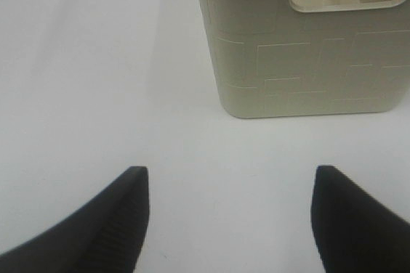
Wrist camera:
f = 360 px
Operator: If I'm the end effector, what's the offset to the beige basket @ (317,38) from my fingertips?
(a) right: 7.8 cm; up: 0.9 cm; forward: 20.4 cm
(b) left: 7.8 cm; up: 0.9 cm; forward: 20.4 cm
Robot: a
